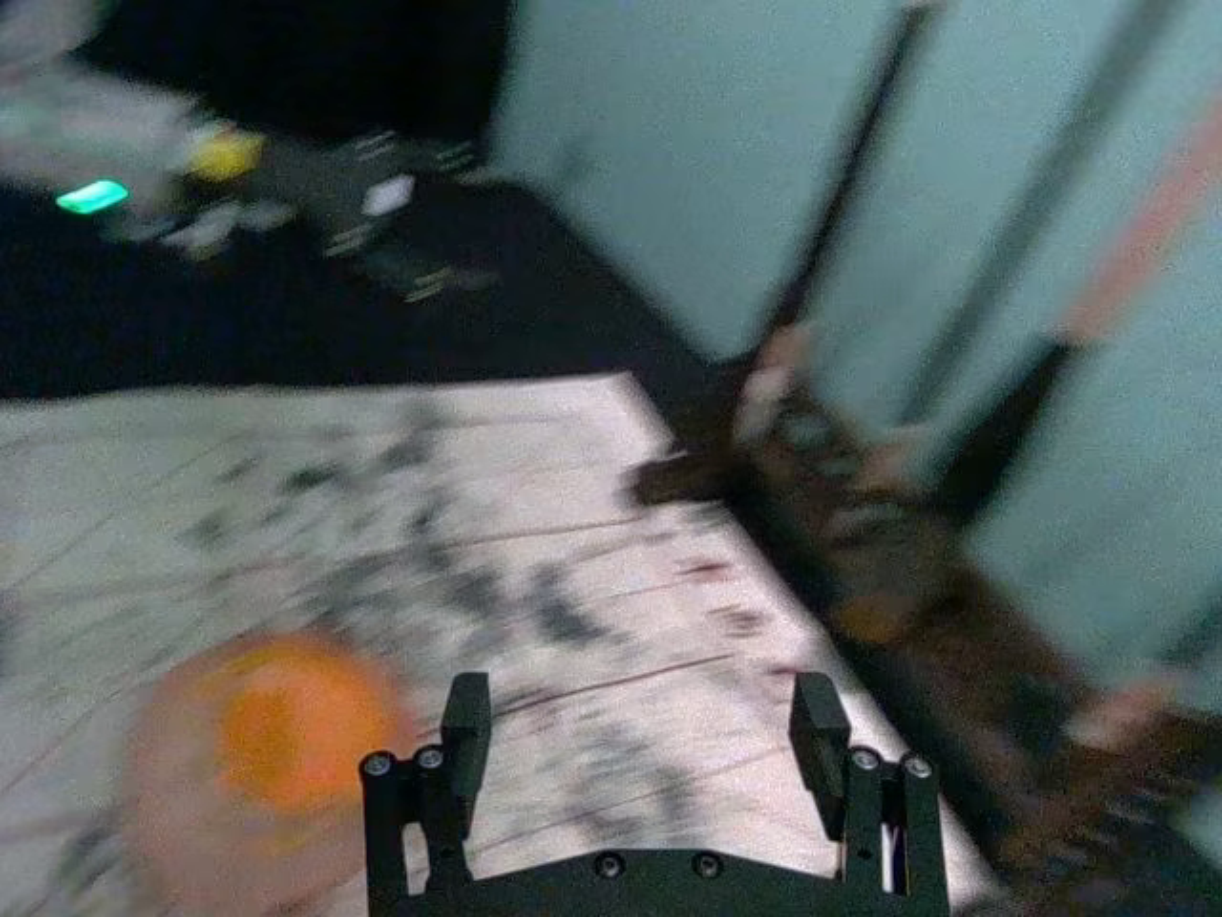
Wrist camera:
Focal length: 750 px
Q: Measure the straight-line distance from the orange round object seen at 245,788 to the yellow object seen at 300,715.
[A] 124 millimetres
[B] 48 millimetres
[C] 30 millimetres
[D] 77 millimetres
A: [C] 30 millimetres
